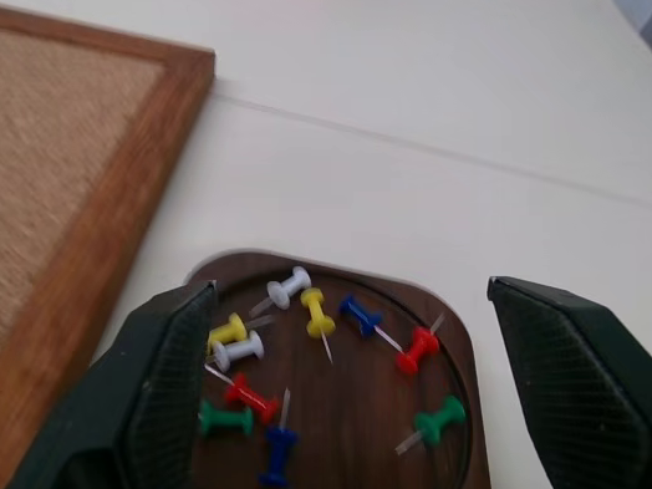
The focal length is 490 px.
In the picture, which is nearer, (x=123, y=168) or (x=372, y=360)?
(x=372, y=360)

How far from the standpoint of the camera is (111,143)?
188 millimetres

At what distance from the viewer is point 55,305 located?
135 mm

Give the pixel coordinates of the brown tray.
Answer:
(349,451)

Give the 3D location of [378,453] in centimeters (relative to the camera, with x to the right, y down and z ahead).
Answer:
(1.5, 6.0, 13.9)

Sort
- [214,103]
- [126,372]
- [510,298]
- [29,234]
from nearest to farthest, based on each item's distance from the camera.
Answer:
[126,372] < [510,298] < [29,234] < [214,103]

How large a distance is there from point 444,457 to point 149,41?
0.230 meters

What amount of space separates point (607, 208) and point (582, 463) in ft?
0.721

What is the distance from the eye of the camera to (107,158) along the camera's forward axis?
18.2 cm

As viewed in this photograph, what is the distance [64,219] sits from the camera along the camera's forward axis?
15.8 centimetres

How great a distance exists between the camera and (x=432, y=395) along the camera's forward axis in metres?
0.154

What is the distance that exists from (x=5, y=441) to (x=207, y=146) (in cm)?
13.9

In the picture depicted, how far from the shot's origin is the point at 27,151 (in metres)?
0.176

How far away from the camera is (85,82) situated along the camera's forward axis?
213 millimetres

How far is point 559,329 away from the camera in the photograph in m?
0.077

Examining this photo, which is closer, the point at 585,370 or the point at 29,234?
the point at 585,370

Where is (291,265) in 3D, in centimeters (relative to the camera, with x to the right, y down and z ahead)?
(-1.2, 0.8, 17.3)

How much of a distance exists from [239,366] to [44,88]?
0.153 meters
